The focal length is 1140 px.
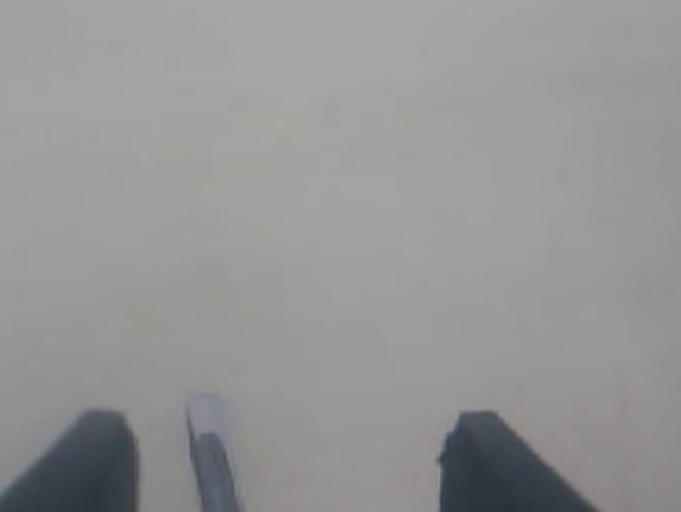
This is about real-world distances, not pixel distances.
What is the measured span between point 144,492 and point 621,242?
171 millimetres

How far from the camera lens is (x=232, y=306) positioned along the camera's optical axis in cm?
33.4

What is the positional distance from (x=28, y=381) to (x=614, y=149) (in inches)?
8.22

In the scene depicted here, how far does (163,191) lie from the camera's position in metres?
0.35

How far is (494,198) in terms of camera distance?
37.2 centimetres

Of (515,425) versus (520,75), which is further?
(520,75)

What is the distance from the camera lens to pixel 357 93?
1.282 feet

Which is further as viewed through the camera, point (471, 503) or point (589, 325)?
point (589, 325)

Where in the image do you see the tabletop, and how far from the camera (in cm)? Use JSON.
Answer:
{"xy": [258, 59], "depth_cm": 39.3}

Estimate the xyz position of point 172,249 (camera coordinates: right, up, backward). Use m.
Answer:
(-0.051, 0.002, -0.343)

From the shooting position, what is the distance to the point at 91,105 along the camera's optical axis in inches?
14.56

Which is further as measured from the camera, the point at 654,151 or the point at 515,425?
the point at 654,151

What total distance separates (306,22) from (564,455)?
0.589 feet

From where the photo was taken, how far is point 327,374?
325 millimetres

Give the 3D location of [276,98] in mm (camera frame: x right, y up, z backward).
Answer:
(-22, 53, -384)

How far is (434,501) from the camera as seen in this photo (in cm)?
30.8

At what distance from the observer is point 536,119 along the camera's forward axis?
15.56 inches

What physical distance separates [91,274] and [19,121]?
0.209ft
